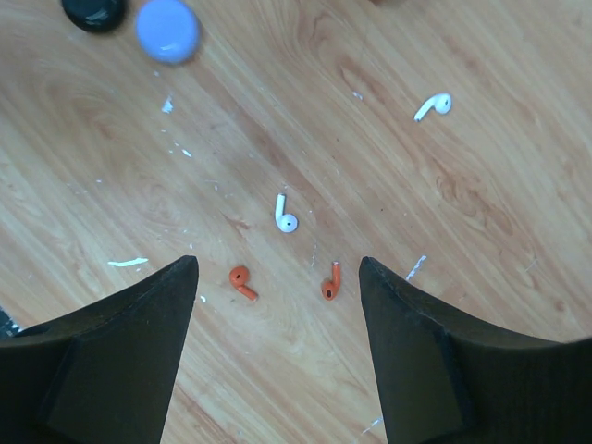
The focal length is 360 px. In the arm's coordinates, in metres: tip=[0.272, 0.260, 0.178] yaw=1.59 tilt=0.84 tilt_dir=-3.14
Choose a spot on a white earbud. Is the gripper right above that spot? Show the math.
White earbud: at (440, 102)
Going straight down, the gripper lands at: (281, 237)
Error right in the picture ≈ 0.133 m
Error up in the picture ≈ 0.113 m
Picture right, in the arm's axes = (cos(yaw), sin(yaw)) = (cos(1.59), sin(1.59)) = (-0.019, 1.000)
Picture up, in the arm's axes = (-sin(yaw), cos(yaw)) = (-1.000, -0.019)
Move = error right × picture right + error up × picture up = 0.133 × (-0.019, 1.000) + 0.113 × (-1.000, -0.019) = (-0.116, 0.131) m
Target = tip + move = (0.272, 0.260) + (-0.116, 0.131) = (0.156, 0.391) m
Distance to move = √((-0.116)² + 0.131²) = 0.175 m
Lined up (within 0.02 m)? 0.175 ≥ 0.02, so no
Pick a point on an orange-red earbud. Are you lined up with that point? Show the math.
Orange-red earbud: at (239, 277)
Going straight down, the gripper lands at: (281, 237)
Error right in the picture ≈ -0.036 m
Error up in the picture ≈ -0.033 m
Picture right, in the arm's axes = (cos(yaw), sin(yaw)) = (cos(1.59), sin(1.59)) = (-0.019, 1.000)
Picture up, in the arm's axes = (-sin(yaw), cos(yaw)) = (-1.000, -0.019)
Move = error right × picture right + error up × picture up = -0.036 × (-0.019, 1.000) + (-0.033) × (-1.000, -0.019) = (0.034, -0.035) m
Target = tip + move = (0.272, 0.260) + (0.034, -0.035) = (0.306, 0.225) m
Distance to move = √(0.034² + (-0.035)²) = 0.049 m
Lined up (within 0.02 m)? 0.049 ≥ 0.02, so no
